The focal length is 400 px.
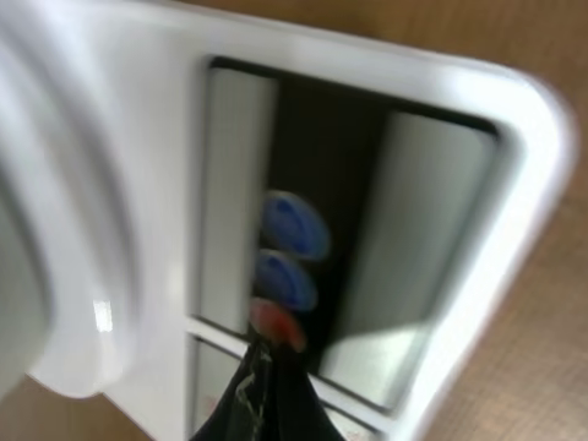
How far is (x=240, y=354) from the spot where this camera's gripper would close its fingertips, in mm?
15

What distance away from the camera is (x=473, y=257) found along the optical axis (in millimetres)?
67

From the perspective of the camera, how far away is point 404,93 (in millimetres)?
61

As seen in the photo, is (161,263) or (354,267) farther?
(161,263)

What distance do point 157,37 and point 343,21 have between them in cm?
3.7

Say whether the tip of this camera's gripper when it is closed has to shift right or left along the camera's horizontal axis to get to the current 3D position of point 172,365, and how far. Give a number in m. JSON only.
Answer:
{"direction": "left", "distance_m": 0.034}

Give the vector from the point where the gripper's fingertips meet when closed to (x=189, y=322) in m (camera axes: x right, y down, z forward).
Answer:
(-0.025, -0.005, 0.015)

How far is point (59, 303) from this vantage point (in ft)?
0.368

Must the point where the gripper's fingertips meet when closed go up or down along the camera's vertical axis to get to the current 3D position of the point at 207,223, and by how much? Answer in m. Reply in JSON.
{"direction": "up", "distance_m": 0.033}

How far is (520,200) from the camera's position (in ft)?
0.198

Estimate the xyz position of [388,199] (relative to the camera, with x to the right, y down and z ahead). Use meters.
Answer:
(0.016, -0.004, 0.069)

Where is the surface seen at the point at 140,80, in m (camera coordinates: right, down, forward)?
(-0.033, -0.030, 0.084)

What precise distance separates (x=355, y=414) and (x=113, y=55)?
10.0 cm

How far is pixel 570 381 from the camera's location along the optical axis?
0.082 m

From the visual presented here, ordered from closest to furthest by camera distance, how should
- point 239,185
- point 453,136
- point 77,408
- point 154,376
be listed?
point 453,136 < point 239,185 < point 154,376 < point 77,408

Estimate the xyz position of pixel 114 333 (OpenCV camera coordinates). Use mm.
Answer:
(-50, 32, 109)

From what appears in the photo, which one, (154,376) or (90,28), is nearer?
(90,28)

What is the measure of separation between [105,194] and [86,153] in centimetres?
1.1

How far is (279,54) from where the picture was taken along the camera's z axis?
67mm

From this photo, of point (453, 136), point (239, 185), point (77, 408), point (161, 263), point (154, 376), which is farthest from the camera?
point (77, 408)

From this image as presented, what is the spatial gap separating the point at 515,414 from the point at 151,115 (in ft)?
0.347

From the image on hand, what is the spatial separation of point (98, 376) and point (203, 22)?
109 millimetres

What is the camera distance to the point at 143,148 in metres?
0.091

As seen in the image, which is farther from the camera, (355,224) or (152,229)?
(152,229)

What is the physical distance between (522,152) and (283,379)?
0.054 metres

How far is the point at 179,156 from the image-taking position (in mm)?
87

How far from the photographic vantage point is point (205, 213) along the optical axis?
0.090m
